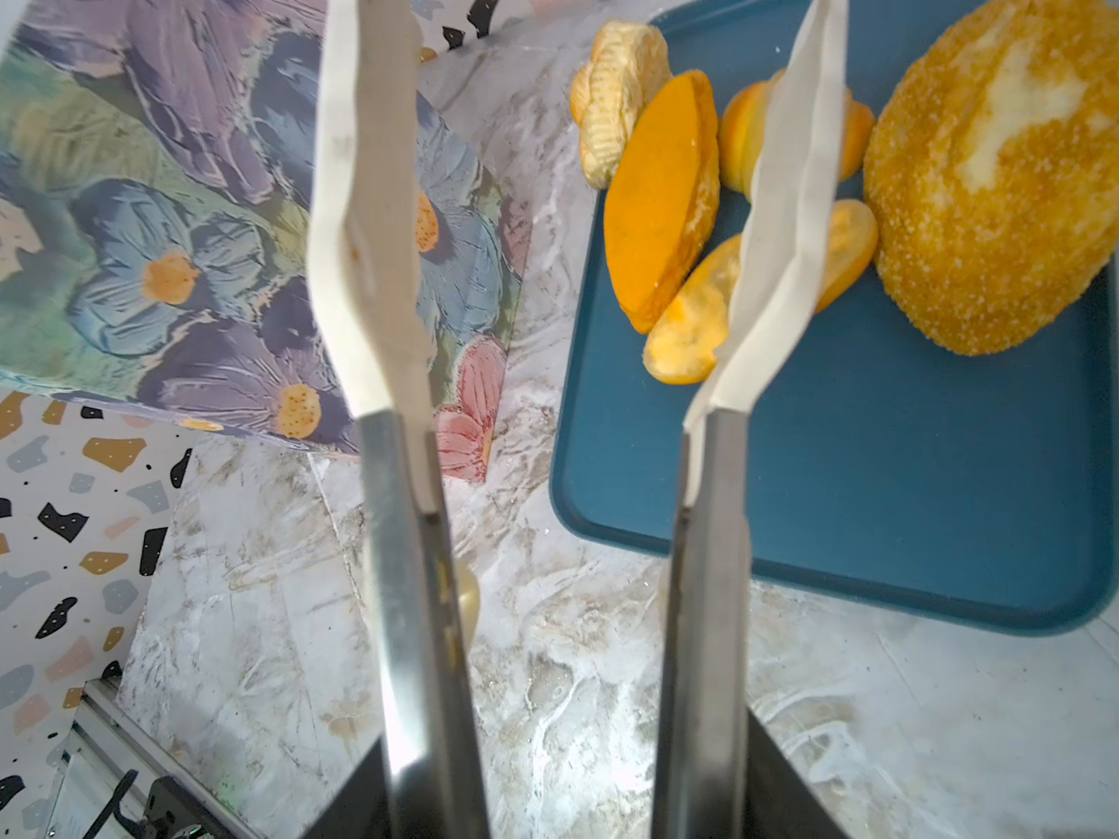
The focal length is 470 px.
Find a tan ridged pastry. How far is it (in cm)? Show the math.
Location: (617, 82)
Edge pixels: (574, 78), (638, 115)
Size in the image = √((638 - 574)² + (115 - 78)²) = 74 px
Real size ≈ 4.6 cm
Distance = focal length · real size / size in the image = 470 · 4.6 / 74 = 29.2 cm
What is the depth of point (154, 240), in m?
0.18
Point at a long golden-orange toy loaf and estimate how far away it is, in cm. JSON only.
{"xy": [1014, 126], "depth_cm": 19.3}
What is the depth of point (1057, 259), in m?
0.19
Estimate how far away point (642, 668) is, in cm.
27.3
